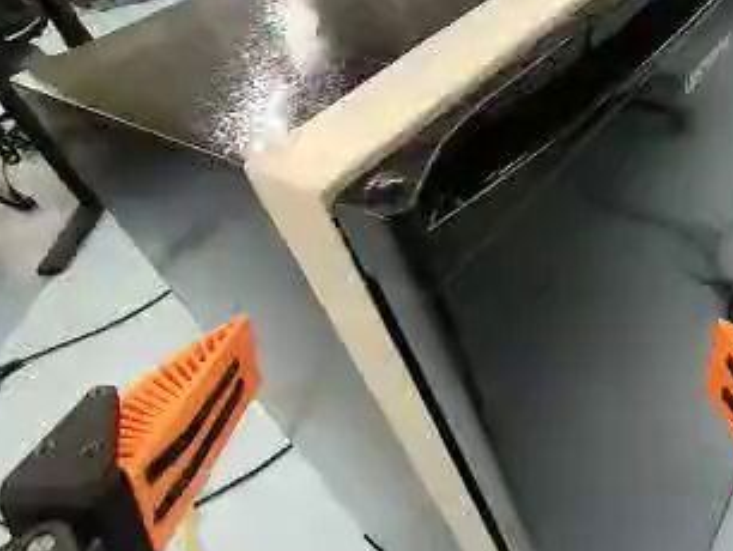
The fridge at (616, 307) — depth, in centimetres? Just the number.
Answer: 30.2
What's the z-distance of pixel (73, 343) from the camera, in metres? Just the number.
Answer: 1.636
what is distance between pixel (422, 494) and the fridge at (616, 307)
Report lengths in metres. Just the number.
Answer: 0.195
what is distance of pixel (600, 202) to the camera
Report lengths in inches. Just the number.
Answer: 9.9
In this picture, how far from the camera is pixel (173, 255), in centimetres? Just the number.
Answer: 44.2
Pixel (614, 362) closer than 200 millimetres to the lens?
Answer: No
